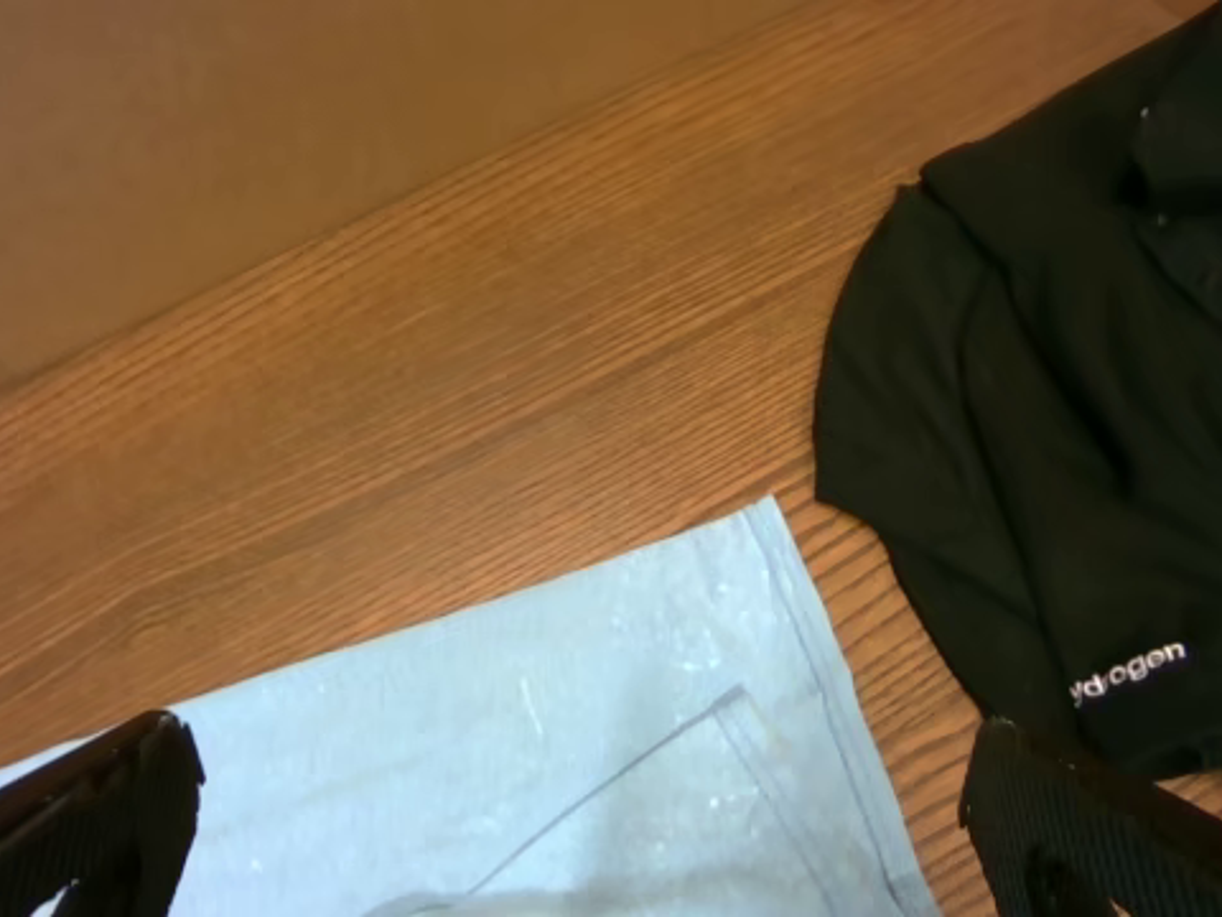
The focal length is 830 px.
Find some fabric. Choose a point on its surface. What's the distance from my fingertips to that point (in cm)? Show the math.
Where the fingertips would meet: at (578, 759), depth ~ 9.5 cm
Fabric: at (584, 750), depth ~ 33.6 cm
Ahead = object depth - fingertip depth = 33.6 - 9.5 = 24.1 cm
Right of the fingertips ~ 0.2 cm
Down from the fingertips ~ 8.5 cm
Distance = sqrt(ahead**2 + right**2 + down**2) = sqrt(24.1**2 + 0.2**2 + 8.5**2) = 25.6 cm
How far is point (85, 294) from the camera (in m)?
0.428
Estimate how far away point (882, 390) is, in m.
0.381
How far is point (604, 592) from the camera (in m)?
0.363
